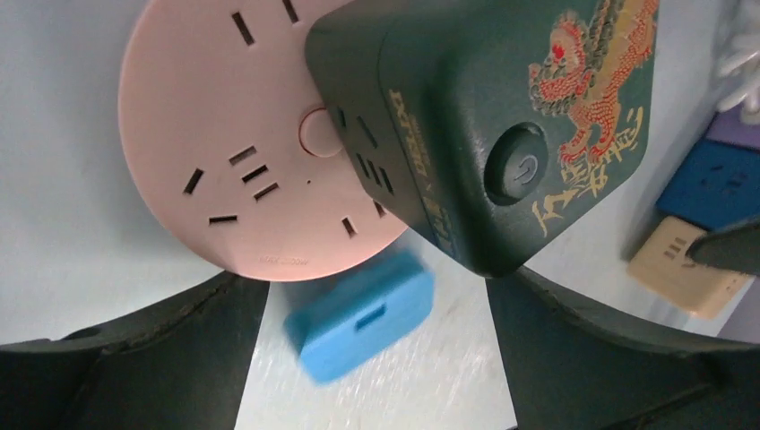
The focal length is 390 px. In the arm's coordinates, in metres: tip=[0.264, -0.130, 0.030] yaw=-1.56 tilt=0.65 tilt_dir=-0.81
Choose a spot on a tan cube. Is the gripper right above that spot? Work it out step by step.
Tan cube: pixel (697, 287)
Spot straight below the gripper: (348, 233)
Offset right in the image: about 0.247 m
Offset up in the image: about -0.086 m
Image right, in the arm's axes = (cos(yaw), sin(yaw)) = (cos(-1.56), sin(-1.56)) = (0.011, -1.000)
Image up, in the arm's axes = (-sin(yaw), cos(yaw)) = (1.000, 0.011)
Move = offset right * image right + offset up * image up = 0.247 * (0.011, -1.000) + (-0.086) * (1.000, 0.011) = (-0.083, -0.248) m
Goal = tip + move = (0.264, -0.130) + (-0.083, -0.248) = (0.181, -0.378) m
Distance to move = sqrt((-0.083)^2 + (-0.248)^2) = 0.262 m
Lined up (within 0.02 m)? 0.262 >= 0.02, so no
